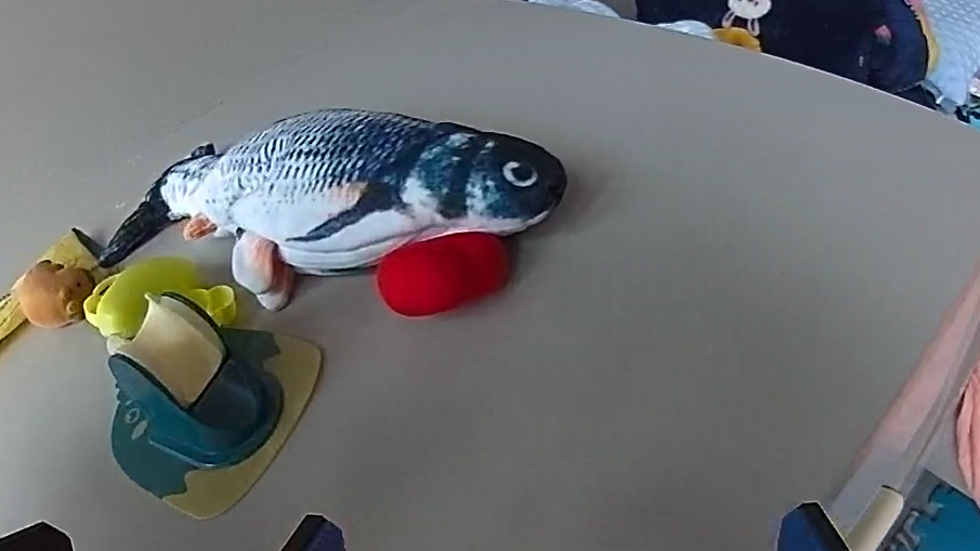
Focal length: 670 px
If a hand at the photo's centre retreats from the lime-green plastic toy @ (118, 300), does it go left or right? right
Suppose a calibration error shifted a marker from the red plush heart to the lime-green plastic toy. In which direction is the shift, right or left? left
